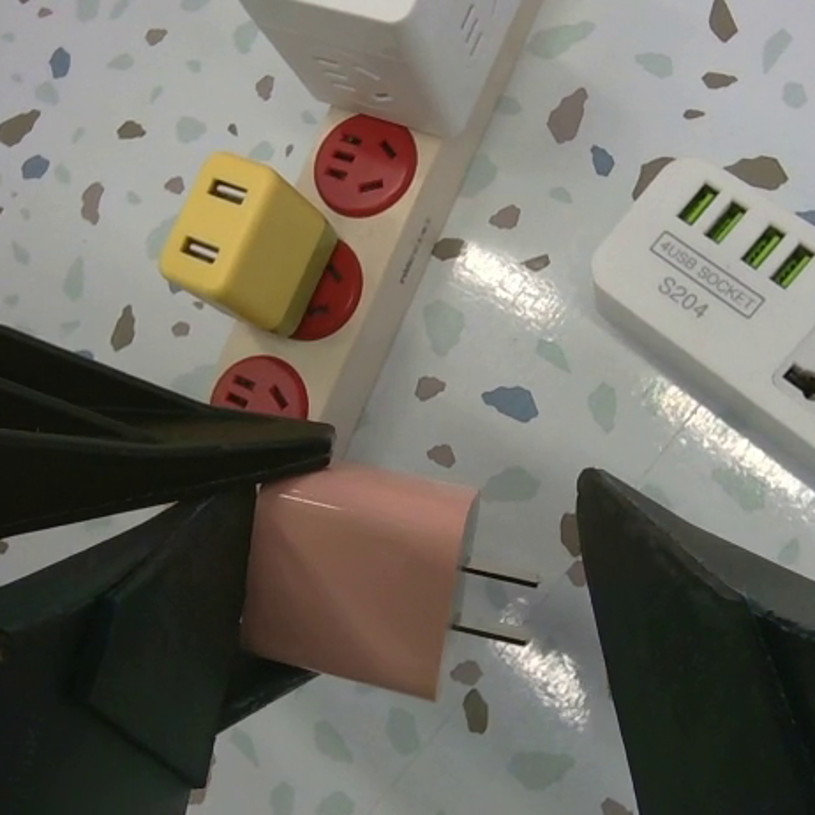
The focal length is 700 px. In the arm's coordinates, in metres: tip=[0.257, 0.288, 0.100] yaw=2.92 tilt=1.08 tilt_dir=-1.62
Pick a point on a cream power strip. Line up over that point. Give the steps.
Cream power strip: at (792, 337)
Where the gripper would land: (414, 485)
Offset right in the picture ≈ 0.088 m
Offset up in the picture ≈ 0.041 m
Picture right, in the arm's axes = (cos(yaw), sin(yaw)) = (cos(2.92), sin(2.92)) = (-0.976, 0.220)
Picture up, in the arm's axes = (-sin(yaw), cos(yaw)) = (-0.220, -0.976)
Move = offset right × picture right + offset up × picture up = 0.088 × (-0.976, 0.220) + 0.041 × (-0.220, -0.976) = (-0.095, -0.021) m
Goal = tip + move = (0.257, 0.288) + (-0.095, -0.021) = (0.162, 0.267) m
Distance to move = √((-0.095)² + (-0.021)²) = 0.097 m
Lined up before the move (within 0.02 m)? 0.097 ≥ 0.02, so no
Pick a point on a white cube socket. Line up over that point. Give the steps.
White cube socket: at (397, 46)
Where the gripper would land: (414, 485)
Offset right in the picture ≈ -0.007 m
Offset up in the picture ≈ 0.112 m
Picture right, in the arm's axes = (cos(yaw), sin(yaw)) = (cos(2.92), sin(2.92)) = (-0.976, 0.220)
Picture up, in the arm's axes = (-sin(yaw), cos(yaw)) = (-0.220, -0.976)
Move = offset right × picture right + offset up × picture up = -0.007 × (-0.976, 0.220) + 0.112 × (-0.220, -0.976) = (-0.018, -0.111) m
Goal = tip + move = (0.257, 0.288) + (-0.018, -0.111) = (0.239, 0.177) m
Distance to move = √((-0.018)² + (-0.111)²) = 0.112 m
Lined up before the move (within 0.02 m)? 0.112 ≥ 0.02, so no
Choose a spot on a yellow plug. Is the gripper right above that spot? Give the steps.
Yellow plug: at (249, 249)
Where the gripper would land: (414, 485)
Offset right in the picture ≈ -0.051 m
Offset up in the picture ≈ 0.064 m
Picture right, in the arm's axes = (cos(yaw), sin(yaw)) = (cos(2.92), sin(2.92)) = (-0.976, 0.220)
Picture up, in the arm's axes = (-sin(yaw), cos(yaw)) = (-0.220, -0.976)
Move = offset right × picture right + offset up × picture up = -0.051 × (-0.976, 0.220) + 0.064 × (-0.220, -0.976) = (0.036, -0.074) m
Goal = tip + move = (0.257, 0.288) + (0.036, -0.074) = (0.293, 0.214) m
Distance to move = √(0.036² + (-0.074)²) = 0.082 m
Lined up (within 0.02 m)? 0.082 ≥ 0.02, so no
